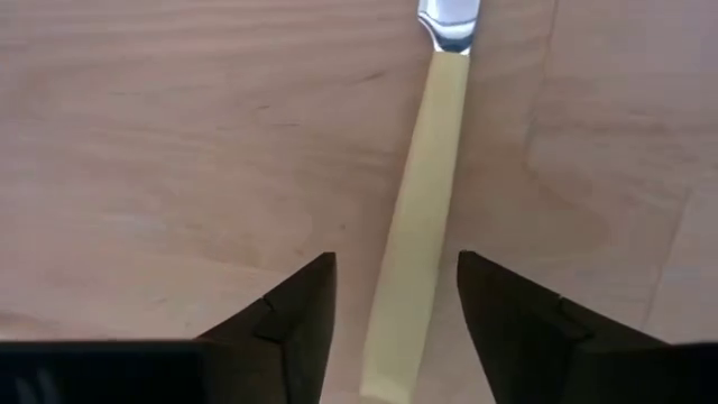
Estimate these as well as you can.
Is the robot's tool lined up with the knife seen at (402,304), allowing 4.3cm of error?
yep

